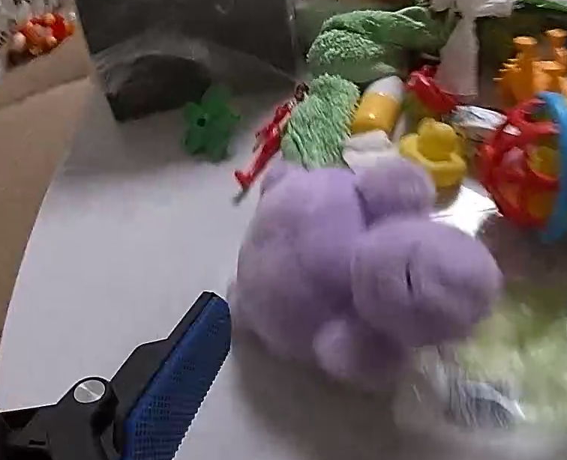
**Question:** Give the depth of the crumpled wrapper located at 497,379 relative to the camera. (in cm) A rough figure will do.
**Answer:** 15 cm

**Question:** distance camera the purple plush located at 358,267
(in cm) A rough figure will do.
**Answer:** 12 cm

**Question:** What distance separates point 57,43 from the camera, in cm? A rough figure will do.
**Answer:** 139 cm

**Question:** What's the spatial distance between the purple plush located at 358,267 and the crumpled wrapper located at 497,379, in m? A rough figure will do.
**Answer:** 0.09 m

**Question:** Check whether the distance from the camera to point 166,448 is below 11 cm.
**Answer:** yes

